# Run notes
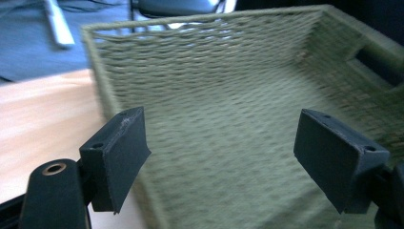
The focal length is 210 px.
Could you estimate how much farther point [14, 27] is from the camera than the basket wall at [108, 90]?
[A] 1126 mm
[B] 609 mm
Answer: A
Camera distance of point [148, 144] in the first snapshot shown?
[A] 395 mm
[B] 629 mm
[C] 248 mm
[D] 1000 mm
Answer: C
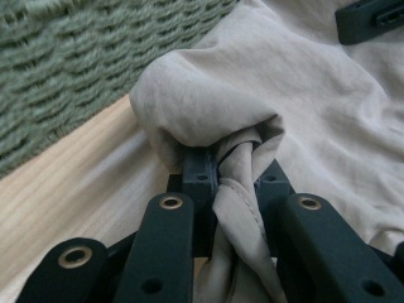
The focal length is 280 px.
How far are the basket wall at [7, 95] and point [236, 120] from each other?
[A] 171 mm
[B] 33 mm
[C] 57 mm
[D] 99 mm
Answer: D
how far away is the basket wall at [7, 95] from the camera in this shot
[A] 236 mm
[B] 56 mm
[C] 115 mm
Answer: C
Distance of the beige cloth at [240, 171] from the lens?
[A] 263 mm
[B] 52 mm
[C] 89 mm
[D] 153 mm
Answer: C
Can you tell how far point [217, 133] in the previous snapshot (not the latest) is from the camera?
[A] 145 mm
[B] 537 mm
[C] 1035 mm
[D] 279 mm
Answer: D
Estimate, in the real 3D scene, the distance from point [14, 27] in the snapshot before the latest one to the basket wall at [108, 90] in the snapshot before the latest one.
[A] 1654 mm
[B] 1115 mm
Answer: A
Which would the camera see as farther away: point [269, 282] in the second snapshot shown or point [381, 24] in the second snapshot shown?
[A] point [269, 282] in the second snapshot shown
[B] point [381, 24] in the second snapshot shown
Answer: B
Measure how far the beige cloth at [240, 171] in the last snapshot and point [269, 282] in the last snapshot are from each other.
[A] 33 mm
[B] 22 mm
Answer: A
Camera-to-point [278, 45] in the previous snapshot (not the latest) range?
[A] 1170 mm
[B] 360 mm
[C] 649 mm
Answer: B
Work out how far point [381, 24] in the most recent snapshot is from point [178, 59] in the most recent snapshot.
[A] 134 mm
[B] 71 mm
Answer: A
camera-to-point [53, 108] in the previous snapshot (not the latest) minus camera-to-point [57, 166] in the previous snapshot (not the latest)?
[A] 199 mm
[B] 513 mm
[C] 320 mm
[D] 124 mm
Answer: A
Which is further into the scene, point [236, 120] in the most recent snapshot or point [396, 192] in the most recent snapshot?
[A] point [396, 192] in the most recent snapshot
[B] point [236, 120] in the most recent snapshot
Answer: A
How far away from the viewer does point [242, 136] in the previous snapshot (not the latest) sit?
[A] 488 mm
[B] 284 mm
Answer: B
